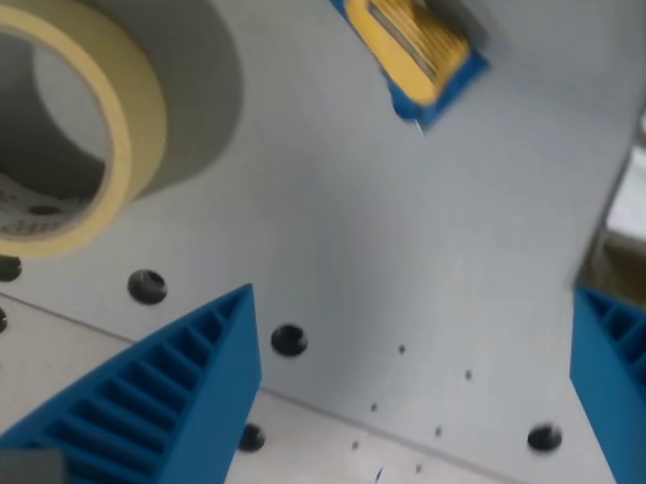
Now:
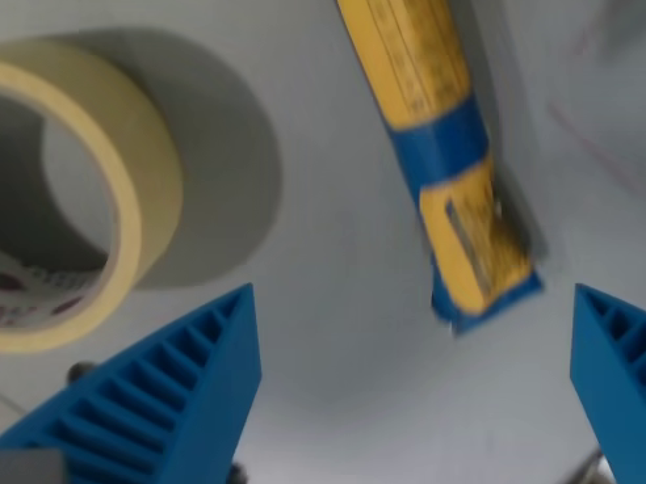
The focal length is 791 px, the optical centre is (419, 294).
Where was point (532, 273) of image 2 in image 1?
[473, 52]
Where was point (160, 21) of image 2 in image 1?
out of view
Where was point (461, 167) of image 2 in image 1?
out of view
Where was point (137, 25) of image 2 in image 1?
out of view
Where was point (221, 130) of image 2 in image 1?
[171, 22]
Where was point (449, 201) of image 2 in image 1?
[368, 0]
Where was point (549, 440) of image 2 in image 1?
[553, 215]
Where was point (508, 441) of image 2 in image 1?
[517, 228]
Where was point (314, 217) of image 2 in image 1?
[274, 74]
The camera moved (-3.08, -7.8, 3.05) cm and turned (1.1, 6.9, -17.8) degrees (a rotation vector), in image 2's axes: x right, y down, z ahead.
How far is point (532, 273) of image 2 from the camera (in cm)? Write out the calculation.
In image 1: (473, 52)
Lens distortion: small
With the camera's turn undone = (473, 52) rotated by (-1.1, -6.9, 17.8) degrees = (447, 83)
Shift in y = 83 − 273 = -190 px
Pixels from centre = 83 − 294 = -211 px
Depth = (focal length × move down − pixels from centre × move ahead) / shift = (791 × (-7.8) − (-211) × 3.05) / (-190) = (-6169.8 − (-643.55)) / (-190) = -5526.25 / (-190) = 29.1 cm
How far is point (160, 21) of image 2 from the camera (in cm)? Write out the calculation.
In image 1: out of view, so can't triangulate
Estimated depth ≈ 27.4 cm
